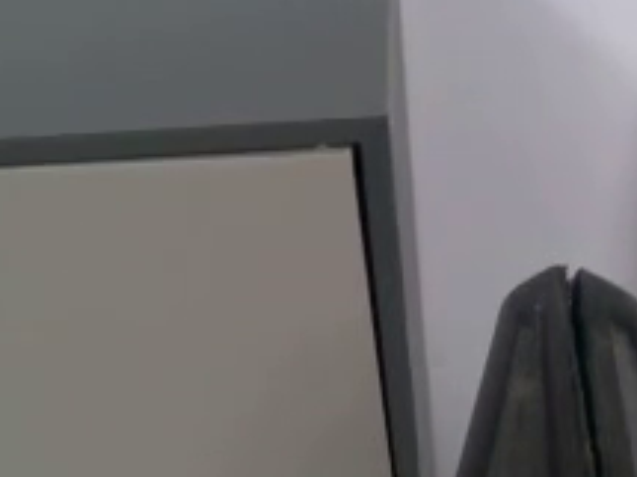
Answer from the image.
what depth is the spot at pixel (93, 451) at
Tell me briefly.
I'd estimate 47.0 cm.
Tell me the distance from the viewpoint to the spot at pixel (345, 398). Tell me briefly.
The spot at pixel (345, 398) sits about 43.9 cm away.
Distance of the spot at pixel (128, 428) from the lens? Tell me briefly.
Estimated at 45.9 cm.
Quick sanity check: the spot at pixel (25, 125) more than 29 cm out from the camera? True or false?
true
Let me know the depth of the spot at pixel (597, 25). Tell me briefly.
63.3 cm from the camera.
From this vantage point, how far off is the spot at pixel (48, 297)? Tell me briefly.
About 41.5 cm.
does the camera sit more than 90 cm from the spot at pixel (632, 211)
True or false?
false
